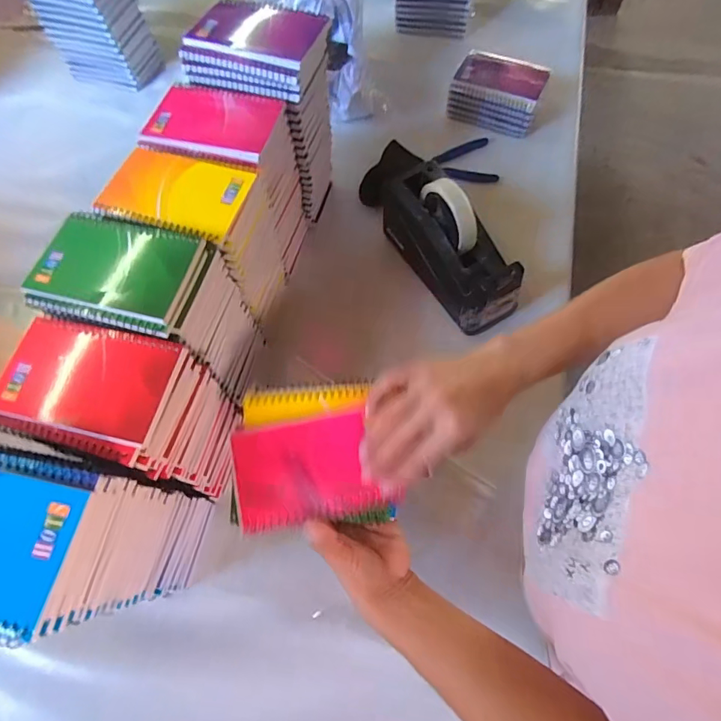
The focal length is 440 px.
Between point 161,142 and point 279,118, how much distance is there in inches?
4.70

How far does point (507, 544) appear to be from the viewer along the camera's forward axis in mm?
482

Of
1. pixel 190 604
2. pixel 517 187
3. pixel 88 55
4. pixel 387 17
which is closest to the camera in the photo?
pixel 190 604

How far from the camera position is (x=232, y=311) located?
449 mm

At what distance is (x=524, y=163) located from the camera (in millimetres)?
668

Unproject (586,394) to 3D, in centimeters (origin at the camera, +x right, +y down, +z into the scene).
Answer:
(14.6, 2.2, 28.8)

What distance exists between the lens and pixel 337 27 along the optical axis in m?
0.631

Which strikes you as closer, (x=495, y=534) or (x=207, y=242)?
(x=207, y=242)

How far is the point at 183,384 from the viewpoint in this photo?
356mm

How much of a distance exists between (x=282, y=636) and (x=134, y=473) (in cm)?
23.0

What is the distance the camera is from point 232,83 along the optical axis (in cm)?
46.0

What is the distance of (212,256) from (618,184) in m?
1.733

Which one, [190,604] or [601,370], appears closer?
[601,370]

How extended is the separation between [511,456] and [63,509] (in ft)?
1.471

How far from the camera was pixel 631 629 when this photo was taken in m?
0.202

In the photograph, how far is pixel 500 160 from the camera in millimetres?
668

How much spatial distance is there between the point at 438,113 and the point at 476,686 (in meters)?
0.723

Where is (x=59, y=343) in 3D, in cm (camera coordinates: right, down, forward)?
(-23.7, -1.3, 35.0)

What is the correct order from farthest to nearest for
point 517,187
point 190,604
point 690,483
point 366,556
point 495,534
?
point 517,187, point 495,534, point 190,604, point 366,556, point 690,483

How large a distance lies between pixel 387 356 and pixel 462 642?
43.3 cm

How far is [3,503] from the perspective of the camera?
26.9 cm

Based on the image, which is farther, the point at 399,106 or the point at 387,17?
the point at 387,17

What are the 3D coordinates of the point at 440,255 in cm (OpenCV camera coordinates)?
(9.3, -12.4, 52.2)
